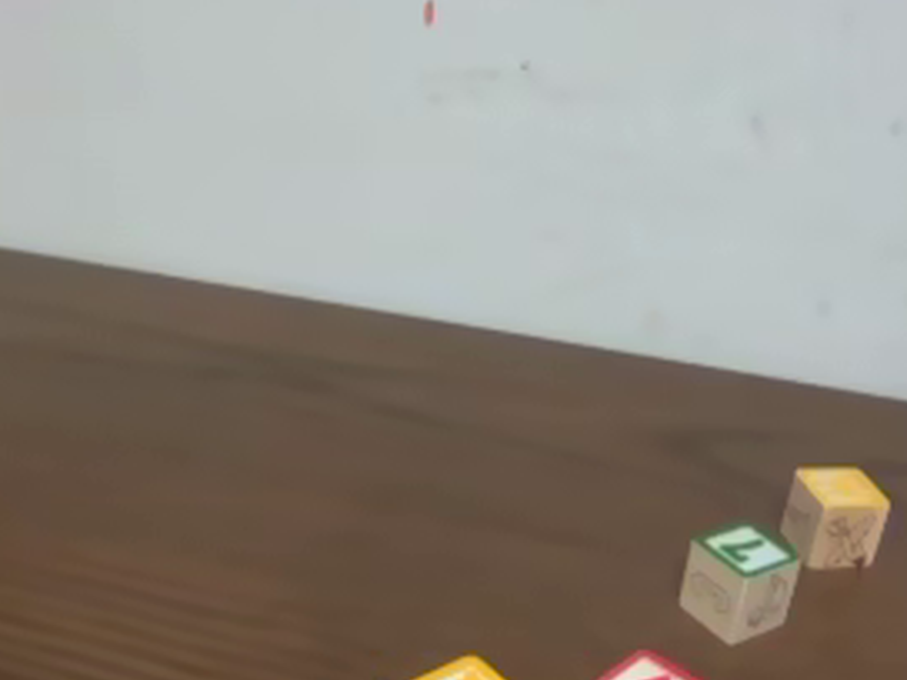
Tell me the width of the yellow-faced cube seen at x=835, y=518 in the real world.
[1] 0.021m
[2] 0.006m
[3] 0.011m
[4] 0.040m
[4]
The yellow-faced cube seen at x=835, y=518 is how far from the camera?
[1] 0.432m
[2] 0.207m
[1]
